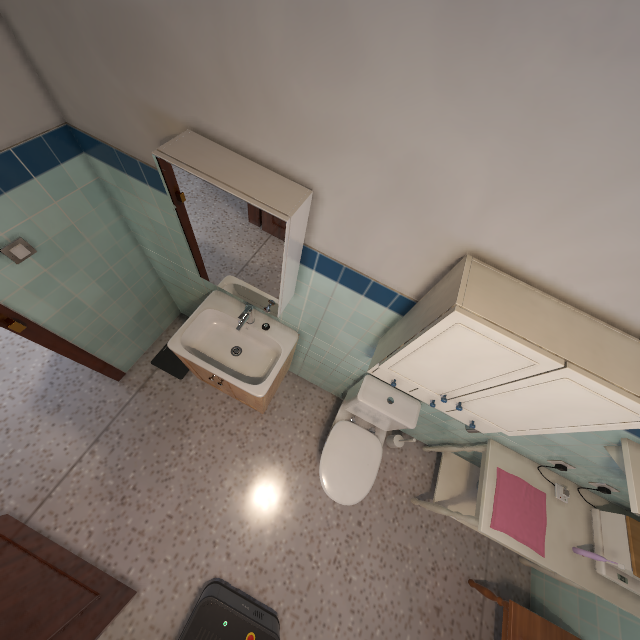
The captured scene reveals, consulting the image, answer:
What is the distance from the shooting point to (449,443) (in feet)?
6.356

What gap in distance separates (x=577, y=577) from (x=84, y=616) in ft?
7.909

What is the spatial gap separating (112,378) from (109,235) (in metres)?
1.122

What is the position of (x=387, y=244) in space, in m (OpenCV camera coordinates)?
(0.207, -0.231, 0.784)

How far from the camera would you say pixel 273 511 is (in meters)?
1.807

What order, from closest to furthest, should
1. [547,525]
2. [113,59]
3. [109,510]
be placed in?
[113,59] → [547,525] → [109,510]

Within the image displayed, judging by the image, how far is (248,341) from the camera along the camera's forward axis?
1.596m

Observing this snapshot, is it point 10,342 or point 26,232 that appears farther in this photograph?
point 10,342

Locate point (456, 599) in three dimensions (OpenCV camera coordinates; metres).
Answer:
(0.950, 1.945, 1.780)

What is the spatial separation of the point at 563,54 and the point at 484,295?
16.46 inches

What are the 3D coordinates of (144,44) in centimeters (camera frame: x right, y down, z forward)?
(-43.5, -68.3, 63.4)

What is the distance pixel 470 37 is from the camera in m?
0.407

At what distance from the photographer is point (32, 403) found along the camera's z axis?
182.3cm

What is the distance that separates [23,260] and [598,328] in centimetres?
199.1

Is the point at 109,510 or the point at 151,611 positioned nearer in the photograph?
the point at 151,611

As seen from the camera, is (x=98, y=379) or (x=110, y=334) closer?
(x=110, y=334)

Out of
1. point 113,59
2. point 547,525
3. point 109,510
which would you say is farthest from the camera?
point 109,510

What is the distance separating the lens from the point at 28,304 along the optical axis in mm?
1161

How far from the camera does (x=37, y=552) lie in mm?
1401

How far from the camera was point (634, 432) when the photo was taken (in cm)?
94.9

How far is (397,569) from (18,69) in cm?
312.0

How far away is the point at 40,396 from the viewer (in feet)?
6.071

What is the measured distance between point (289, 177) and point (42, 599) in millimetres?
2115
